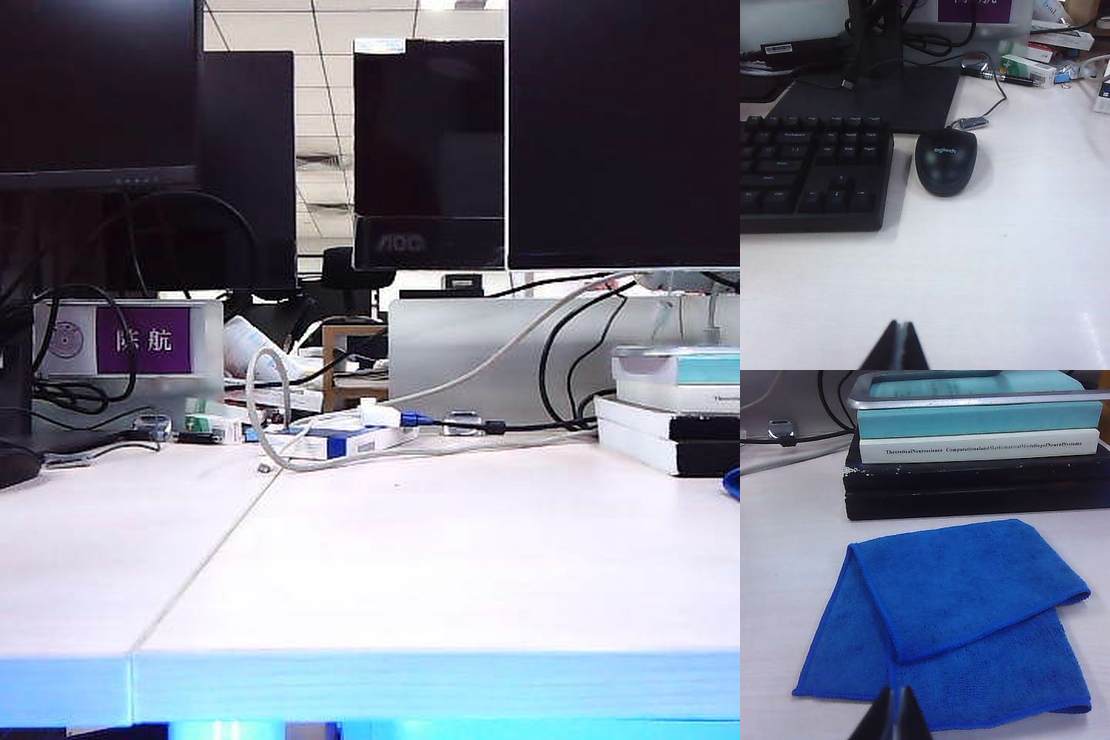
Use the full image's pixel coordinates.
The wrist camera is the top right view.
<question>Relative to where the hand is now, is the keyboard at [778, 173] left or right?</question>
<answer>Left.</answer>
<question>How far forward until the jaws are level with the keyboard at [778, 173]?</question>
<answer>The keyboard at [778, 173] is 20.3 cm ahead.</answer>
